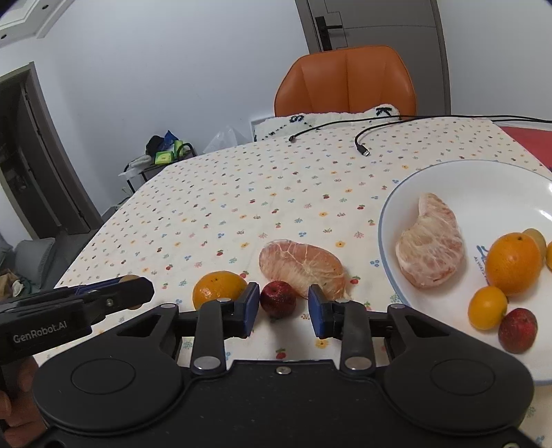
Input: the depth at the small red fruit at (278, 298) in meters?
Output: Around 0.159 meters.
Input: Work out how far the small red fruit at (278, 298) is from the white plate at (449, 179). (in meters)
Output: Straight line: 0.174 meters.
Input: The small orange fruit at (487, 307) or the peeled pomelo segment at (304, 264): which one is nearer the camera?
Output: That would be the small orange fruit.
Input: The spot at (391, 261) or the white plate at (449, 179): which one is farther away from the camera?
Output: The white plate at (449, 179) is the farther one.
